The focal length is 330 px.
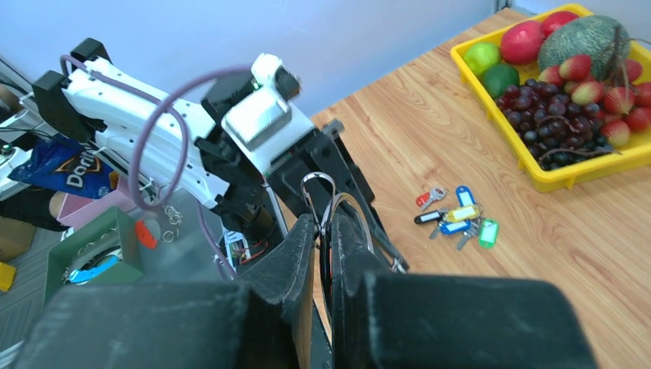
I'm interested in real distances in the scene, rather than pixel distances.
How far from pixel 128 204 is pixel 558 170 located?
2.920ft

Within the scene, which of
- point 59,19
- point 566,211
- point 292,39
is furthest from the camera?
point 292,39

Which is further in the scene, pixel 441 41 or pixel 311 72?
pixel 441 41

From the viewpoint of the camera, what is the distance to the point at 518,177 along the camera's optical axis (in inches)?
20.89

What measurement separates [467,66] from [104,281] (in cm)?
83.0

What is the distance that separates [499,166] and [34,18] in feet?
2.74

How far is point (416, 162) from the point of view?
2.038 feet

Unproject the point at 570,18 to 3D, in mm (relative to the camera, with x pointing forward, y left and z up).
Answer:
(601, -457, 303)

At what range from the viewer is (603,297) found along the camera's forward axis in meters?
0.40

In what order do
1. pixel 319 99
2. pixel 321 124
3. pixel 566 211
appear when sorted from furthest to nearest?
pixel 319 99 → pixel 321 124 → pixel 566 211

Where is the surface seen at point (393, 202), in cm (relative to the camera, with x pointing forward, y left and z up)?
(58.8, -12.7, -3.5)

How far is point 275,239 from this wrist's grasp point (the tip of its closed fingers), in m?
0.49

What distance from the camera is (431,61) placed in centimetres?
77.9

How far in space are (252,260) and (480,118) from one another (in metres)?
0.51

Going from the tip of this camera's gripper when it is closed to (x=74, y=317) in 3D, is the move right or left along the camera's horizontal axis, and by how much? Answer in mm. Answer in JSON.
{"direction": "left", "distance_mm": 19}

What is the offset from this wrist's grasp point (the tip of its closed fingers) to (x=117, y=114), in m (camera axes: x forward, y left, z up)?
(0.244, 0.241, 0.099)

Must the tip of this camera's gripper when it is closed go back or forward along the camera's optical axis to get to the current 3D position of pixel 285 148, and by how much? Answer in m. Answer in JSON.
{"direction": "forward", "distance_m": 0.106}

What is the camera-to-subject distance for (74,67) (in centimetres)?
39.6

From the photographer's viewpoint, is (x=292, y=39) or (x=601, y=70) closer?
(x=601, y=70)

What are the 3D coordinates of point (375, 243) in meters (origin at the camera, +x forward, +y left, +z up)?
(0.263, -0.042, -0.048)

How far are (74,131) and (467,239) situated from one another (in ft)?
1.92

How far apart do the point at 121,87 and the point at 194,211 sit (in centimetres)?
40.4

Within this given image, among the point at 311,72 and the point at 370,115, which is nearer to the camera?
the point at 370,115

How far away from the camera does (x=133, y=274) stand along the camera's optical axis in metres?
0.67

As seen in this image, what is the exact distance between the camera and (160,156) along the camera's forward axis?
1.529 feet

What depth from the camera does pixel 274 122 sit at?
0.23m

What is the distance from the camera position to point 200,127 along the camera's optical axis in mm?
380
